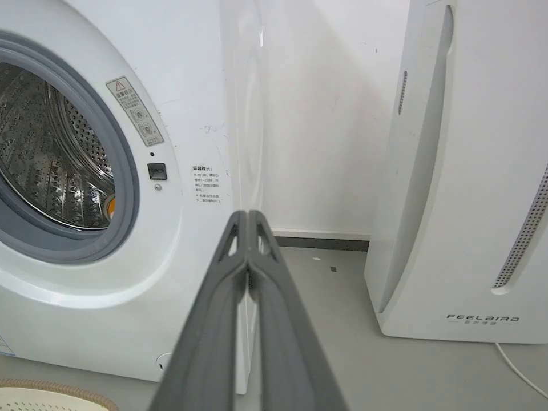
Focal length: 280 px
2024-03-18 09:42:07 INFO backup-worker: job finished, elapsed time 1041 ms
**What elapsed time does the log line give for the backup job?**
The log line gives an elapsed time of 1041 ms.

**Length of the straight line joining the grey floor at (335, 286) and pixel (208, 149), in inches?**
about 26.0 in

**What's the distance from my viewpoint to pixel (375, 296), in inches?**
about 28.0 in

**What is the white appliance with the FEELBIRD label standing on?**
The grey floor

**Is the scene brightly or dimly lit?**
Brightly lit

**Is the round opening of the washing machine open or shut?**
The washing machine's round opening is open, with the metal drum visible inside.

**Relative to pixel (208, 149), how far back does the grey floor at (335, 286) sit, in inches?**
about 21.1 in

